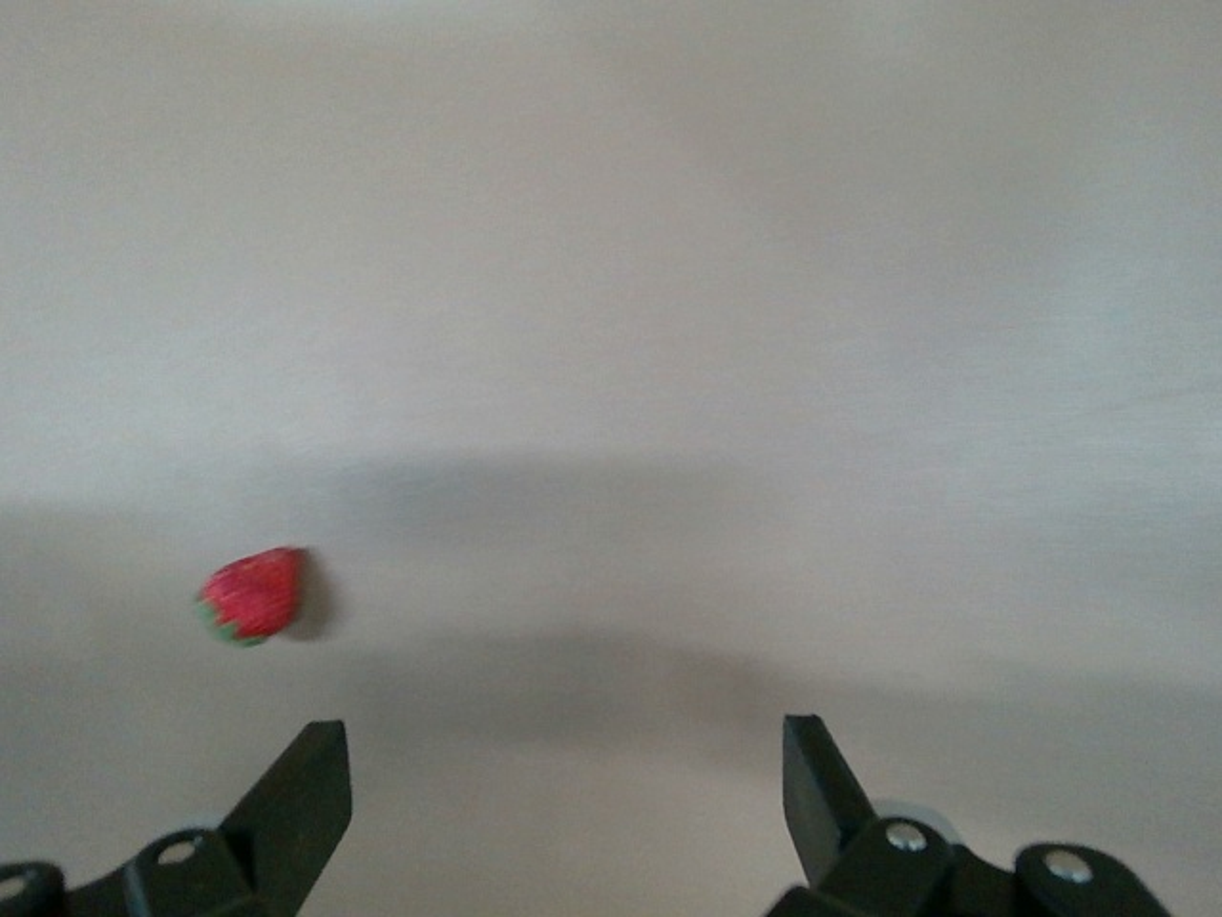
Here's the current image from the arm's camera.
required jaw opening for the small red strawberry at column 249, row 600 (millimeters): 35
